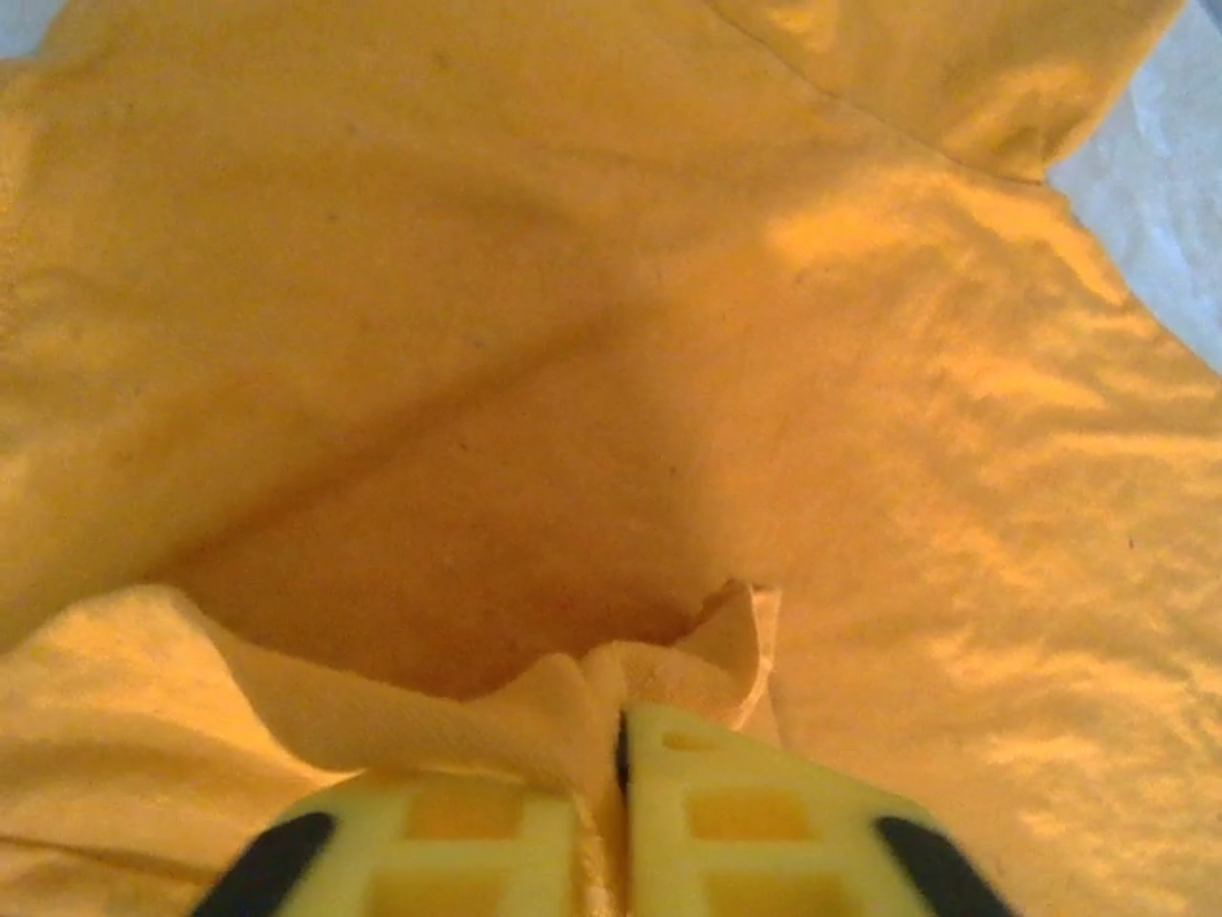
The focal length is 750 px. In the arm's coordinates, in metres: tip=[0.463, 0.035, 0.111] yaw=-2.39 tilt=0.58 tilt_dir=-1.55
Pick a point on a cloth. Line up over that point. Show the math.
Cloth: at (447, 335)
Spot straight below the gripper: (448, 596)
Error right in the image: about -0.001 m
Error up in the image: about 0.062 m
Image right, in the arm's axes = (cos(yaw), sin(yaw)) = (cos(-2.39), sin(-2.39)) = (-0.731, -0.683)
Image up, in the arm's axes = (-sin(yaw), cos(yaw)) = (0.683, -0.731)
Move = error right * image right + error up * image up = -0.001 * (-0.731, -0.683) + 0.062 * (0.683, -0.731) = (0.043, -0.045) m
Target = tip + move = (0.463, 0.035) + (0.043, -0.045) = (0.506, -0.010) m
Length of the move = sqrt(0.043^2 + (-0.045)^2) = 0.062 m
Lined up to begin with (within 0.02 m)? 0.062 >= 0.02, so no
